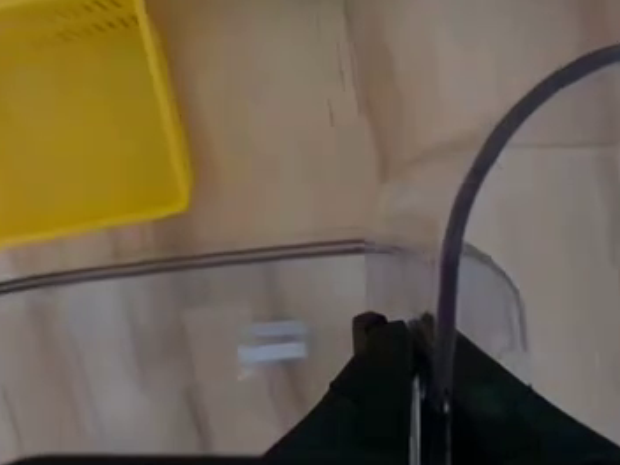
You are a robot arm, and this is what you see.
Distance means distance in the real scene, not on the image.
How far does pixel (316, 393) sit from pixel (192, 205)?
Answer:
14.0 cm.
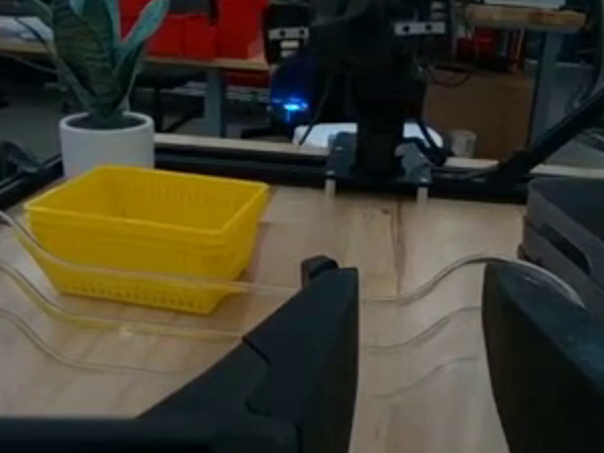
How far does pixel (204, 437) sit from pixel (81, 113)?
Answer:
74.0 cm.
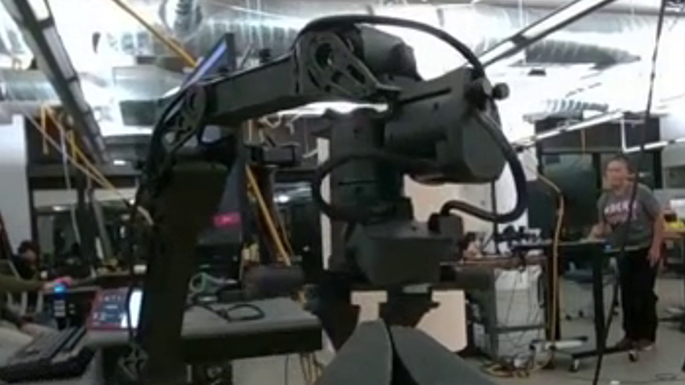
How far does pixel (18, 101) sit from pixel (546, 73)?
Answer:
392.3 cm.
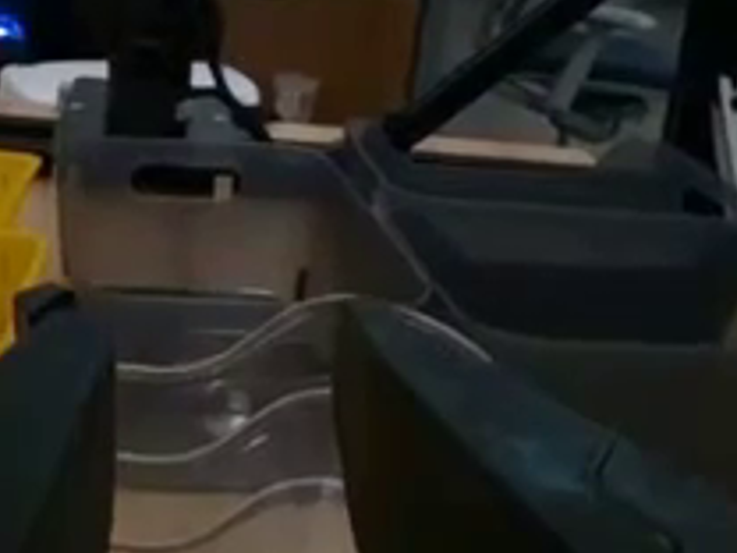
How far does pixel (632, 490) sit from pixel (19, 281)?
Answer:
47.6 cm.
